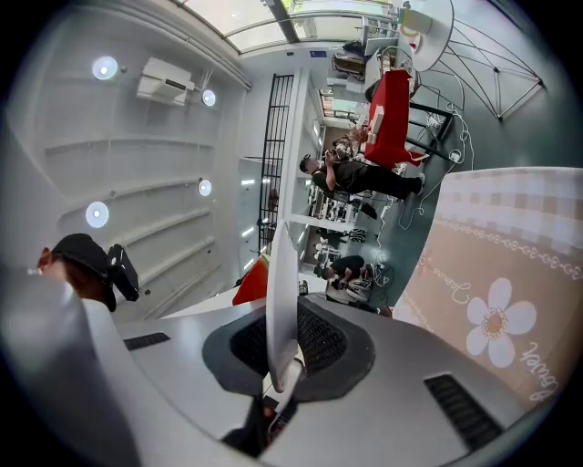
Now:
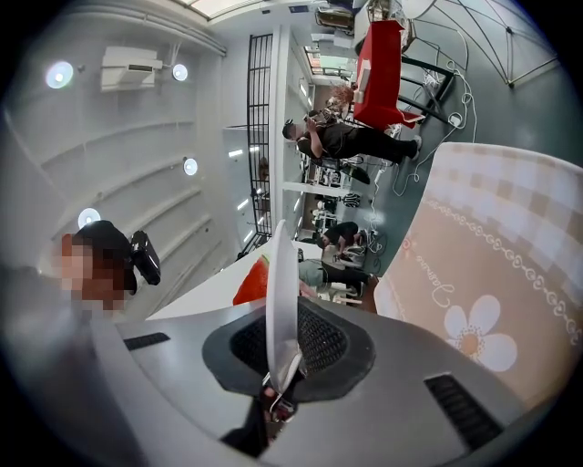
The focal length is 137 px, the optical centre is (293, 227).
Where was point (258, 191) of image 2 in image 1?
[265, 220]
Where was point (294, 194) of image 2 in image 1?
[299, 227]
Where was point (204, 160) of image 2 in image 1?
[218, 184]
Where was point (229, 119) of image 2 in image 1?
[246, 149]
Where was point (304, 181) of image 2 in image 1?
[311, 214]
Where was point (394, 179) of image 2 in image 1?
[400, 214]
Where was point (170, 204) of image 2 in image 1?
[178, 220]
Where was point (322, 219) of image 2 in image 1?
[324, 253]
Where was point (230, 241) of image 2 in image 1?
[231, 266]
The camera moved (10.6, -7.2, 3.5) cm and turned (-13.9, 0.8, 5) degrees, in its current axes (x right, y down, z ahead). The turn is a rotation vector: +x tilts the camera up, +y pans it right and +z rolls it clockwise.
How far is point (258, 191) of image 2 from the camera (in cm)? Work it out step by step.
In image 1: (265, 220)
Lens distortion: small
With the camera's turn undone = (265, 220) rotated by (13.9, -0.8, -5) degrees = (260, 188)
Parallax in y = 188 - 191 = -3 px, too small to triangulate
Depth by eye: about 567.6 cm
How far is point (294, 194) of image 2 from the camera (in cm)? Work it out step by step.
In image 1: (299, 227)
Lens distortion: small
With the camera's turn undone = (299, 227) rotated by (13.9, -0.8, -5) degrees = (296, 193)
Parallax in x = 296 - 294 = 2 px, too small to triangulate
Depth by eye: about 722.0 cm
